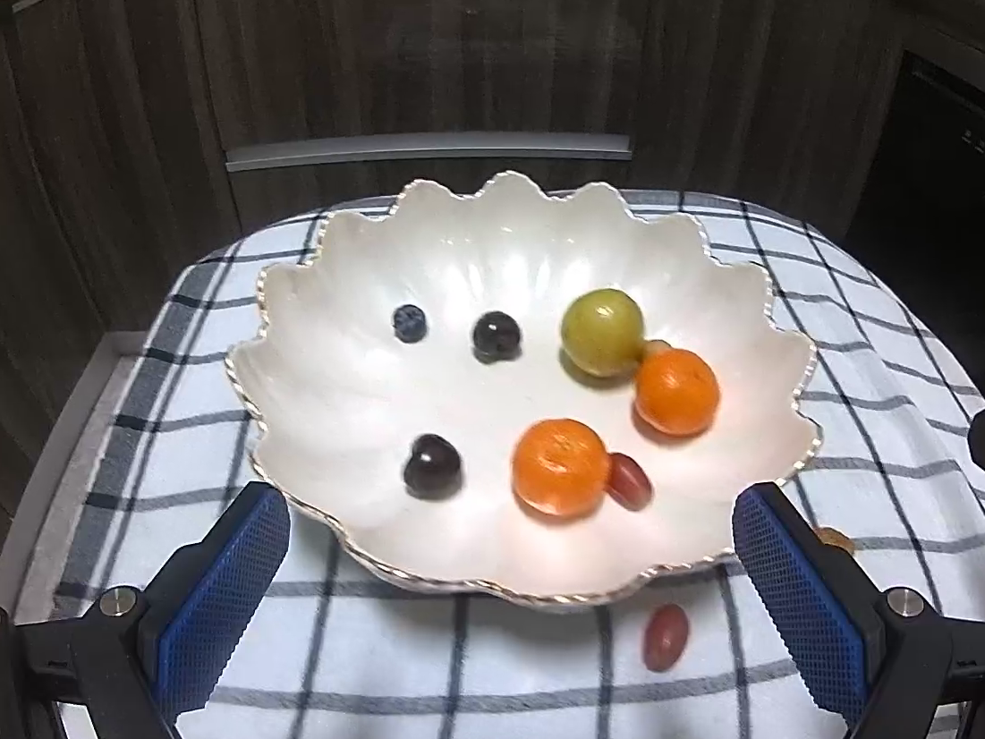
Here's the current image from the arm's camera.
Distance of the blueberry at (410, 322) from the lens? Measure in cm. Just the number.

32.8

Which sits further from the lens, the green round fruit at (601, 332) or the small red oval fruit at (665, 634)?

green round fruit

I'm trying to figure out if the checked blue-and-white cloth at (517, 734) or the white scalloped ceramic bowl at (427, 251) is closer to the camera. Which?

checked blue-and-white cloth

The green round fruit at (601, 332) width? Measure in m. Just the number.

0.046

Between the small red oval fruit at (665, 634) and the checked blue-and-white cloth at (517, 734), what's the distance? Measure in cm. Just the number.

7.3

